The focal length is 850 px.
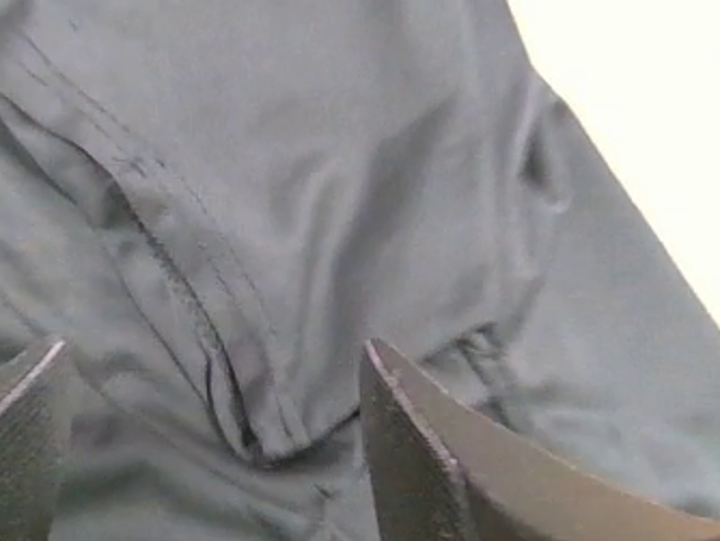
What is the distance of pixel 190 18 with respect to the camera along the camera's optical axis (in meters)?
0.236

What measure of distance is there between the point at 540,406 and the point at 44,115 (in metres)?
0.164

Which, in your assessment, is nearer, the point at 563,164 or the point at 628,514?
the point at 628,514

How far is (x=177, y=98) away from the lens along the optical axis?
232 mm

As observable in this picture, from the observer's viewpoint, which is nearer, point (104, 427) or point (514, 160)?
point (104, 427)

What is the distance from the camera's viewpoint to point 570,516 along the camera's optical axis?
0.076 m

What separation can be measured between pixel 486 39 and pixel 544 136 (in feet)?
0.116

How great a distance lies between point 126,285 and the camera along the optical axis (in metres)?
0.220

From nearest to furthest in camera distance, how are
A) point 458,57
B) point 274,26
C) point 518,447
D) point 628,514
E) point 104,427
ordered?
1. point 628,514
2. point 518,447
3. point 104,427
4. point 274,26
5. point 458,57

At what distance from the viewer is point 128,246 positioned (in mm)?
221

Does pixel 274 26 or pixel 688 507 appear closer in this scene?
pixel 274 26

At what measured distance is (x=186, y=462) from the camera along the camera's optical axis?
21.9 cm

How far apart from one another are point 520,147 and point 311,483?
121mm

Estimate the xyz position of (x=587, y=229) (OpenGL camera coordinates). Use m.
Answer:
(0.070, 0.013, -0.273)

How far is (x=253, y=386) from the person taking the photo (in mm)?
228

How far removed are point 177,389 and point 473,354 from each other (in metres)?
0.087

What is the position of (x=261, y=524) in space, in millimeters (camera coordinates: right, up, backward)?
(-26, -67, -224)

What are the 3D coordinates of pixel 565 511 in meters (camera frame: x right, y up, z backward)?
(0.018, -0.021, -0.078)

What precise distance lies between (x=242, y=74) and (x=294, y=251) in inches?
2.09

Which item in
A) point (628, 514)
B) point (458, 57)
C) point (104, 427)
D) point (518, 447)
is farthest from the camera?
point (458, 57)

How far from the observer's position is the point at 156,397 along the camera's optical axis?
21.8 centimetres

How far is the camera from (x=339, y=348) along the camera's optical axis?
238 millimetres

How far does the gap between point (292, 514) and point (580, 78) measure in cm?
16.4
